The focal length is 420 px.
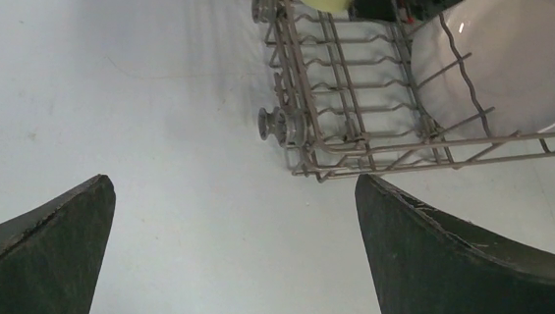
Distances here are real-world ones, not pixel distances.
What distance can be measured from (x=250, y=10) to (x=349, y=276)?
0.295m

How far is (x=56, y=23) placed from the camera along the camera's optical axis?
0.405m

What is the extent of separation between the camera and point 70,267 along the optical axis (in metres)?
0.108

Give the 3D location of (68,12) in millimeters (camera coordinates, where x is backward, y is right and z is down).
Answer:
(-412, -218, -151)

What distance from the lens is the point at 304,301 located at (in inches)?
14.38

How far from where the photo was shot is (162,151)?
0.384 m

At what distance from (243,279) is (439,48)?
29.8cm

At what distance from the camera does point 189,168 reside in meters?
0.384

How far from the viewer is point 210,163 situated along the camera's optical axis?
39.0 cm

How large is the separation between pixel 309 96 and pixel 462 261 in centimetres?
25.0

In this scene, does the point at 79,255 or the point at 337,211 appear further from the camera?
the point at 337,211

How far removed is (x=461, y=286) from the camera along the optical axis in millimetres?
83

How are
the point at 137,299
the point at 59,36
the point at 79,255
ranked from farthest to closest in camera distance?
the point at 59,36 → the point at 137,299 → the point at 79,255

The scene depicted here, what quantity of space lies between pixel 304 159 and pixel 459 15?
0.215 metres

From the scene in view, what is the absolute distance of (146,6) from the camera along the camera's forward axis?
0.435 meters

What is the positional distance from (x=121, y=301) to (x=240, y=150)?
16.6cm

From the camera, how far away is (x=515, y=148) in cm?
47.0

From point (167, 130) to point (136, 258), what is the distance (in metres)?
0.119

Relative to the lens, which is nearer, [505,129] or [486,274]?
[486,274]

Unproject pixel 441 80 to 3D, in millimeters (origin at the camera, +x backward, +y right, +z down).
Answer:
(-436, 163, -77)

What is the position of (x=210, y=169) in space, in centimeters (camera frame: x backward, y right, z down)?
(-38.8, -6.3, 1.1)

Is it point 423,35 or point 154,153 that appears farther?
point 423,35

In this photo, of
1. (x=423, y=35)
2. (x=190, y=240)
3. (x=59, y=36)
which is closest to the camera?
(x=190, y=240)
